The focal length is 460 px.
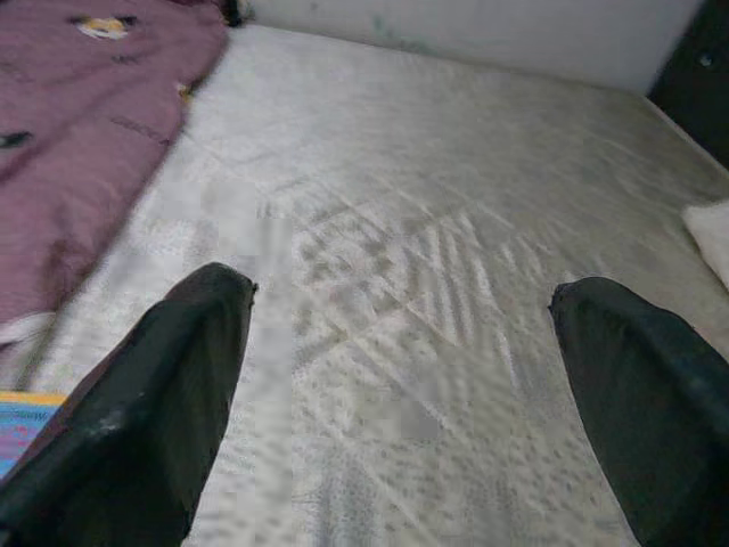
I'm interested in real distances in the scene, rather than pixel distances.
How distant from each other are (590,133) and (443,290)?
75.4 cm

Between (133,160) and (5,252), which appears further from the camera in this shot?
(133,160)

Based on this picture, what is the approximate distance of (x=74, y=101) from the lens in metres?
0.76

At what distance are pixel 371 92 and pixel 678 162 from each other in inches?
29.07

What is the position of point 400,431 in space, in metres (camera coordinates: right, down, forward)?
(0.035, 0.163, 0.464)

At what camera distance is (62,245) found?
1.693ft

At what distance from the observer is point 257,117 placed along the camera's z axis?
2.873ft

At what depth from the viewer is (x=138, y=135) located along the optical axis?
723 millimetres

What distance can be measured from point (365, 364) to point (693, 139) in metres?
1.17

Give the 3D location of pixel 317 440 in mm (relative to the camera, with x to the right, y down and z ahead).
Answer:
(-47, 164, 443)

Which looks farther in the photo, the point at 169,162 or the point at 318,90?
the point at 318,90

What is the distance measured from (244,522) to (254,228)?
0.38m

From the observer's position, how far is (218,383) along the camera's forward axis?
0.08 meters

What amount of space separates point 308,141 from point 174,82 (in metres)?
0.28

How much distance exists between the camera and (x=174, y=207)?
651 millimetres

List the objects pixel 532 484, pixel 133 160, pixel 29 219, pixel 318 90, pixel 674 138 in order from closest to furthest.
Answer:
pixel 532 484 < pixel 29 219 < pixel 133 160 < pixel 318 90 < pixel 674 138

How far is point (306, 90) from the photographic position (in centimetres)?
100.0

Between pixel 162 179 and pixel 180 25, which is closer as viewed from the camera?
pixel 162 179

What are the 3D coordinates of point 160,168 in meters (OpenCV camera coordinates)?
(-0.318, -0.155, 0.711)

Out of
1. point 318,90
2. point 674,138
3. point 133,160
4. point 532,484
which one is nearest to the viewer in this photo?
point 532,484

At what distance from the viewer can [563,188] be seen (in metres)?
0.89

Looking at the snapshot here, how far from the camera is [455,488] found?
43.2cm

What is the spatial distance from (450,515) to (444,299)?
0.27m
